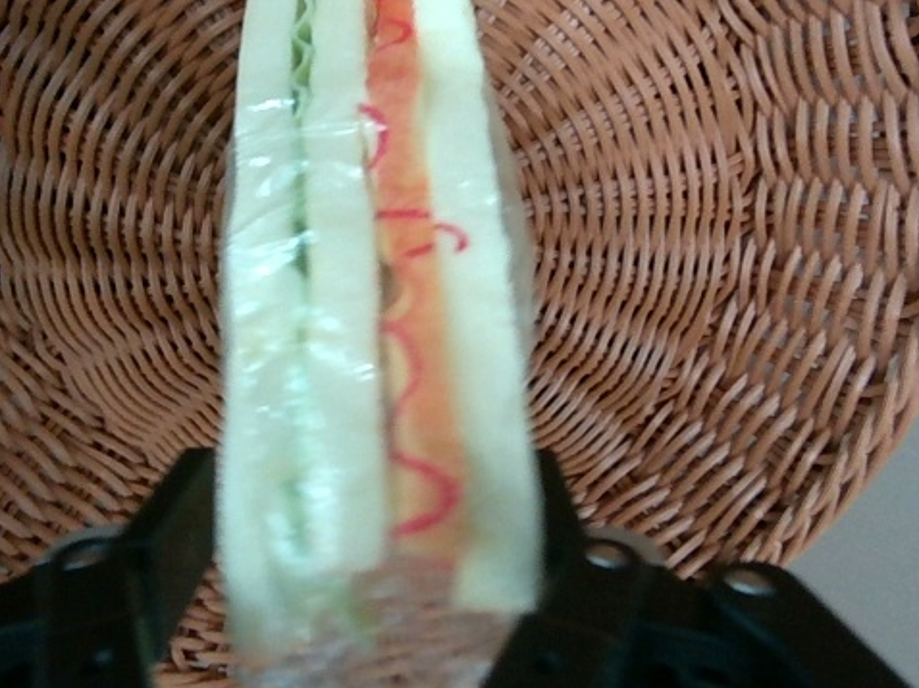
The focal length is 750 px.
The distance from the camera to the basket weave at pixel column 733, row 153 comes out to 21 centimetres.
The move that takes the tool tip to the sandwich at pixel column 376, row 249, in its own frame, is 0 centimetres to the right, 6 centimetres up and 3 centimetres back.
Measured against the claw, the basket weave at pixel column 733, row 153 lies right.
